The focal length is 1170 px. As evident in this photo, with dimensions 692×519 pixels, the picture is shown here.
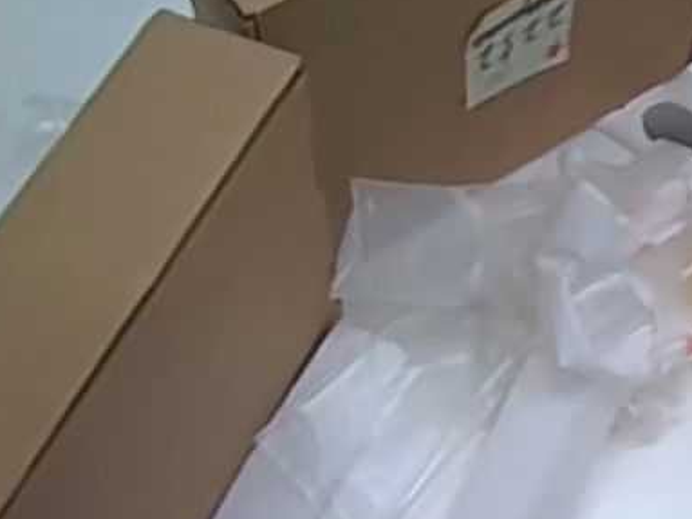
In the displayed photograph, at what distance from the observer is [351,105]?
694 millimetres

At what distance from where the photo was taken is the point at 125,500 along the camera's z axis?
22.44 inches

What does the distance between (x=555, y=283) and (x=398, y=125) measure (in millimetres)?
136

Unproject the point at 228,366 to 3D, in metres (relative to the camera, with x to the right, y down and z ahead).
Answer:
(-0.062, 0.057, 0.625)

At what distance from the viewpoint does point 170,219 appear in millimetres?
504

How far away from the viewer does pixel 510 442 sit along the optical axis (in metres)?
0.706

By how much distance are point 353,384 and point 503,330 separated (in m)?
0.118

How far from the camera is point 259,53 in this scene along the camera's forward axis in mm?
530

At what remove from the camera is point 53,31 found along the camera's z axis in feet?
2.897

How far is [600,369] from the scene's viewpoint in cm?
67.2

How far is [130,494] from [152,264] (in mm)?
139

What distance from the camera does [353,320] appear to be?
0.722 meters

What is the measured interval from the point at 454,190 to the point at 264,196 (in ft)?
0.698

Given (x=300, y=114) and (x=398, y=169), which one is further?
(x=398, y=169)

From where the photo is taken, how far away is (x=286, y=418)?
27.08 inches

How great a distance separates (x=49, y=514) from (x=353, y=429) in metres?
0.250

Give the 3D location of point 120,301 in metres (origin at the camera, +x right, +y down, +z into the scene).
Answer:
(-0.093, 0.018, 0.489)

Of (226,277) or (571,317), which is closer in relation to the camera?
(226,277)

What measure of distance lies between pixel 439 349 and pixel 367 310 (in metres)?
0.055

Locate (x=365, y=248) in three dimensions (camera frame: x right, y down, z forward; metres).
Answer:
(0.012, -0.006, 0.715)
